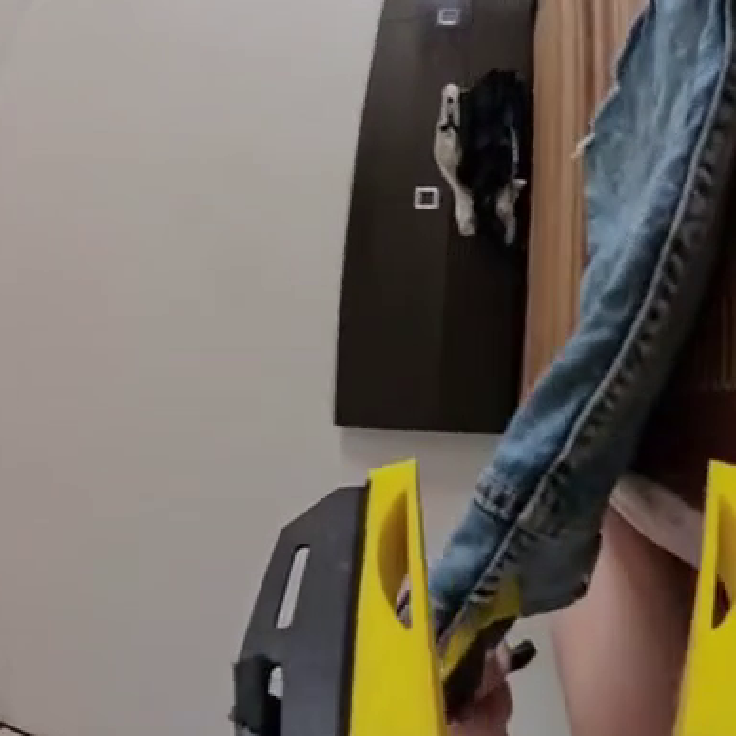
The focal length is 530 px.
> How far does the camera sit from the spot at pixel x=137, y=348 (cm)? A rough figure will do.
283 centimeters
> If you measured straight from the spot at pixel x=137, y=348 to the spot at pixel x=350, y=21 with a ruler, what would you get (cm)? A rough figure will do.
200 centimeters
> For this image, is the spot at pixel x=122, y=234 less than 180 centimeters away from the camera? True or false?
false
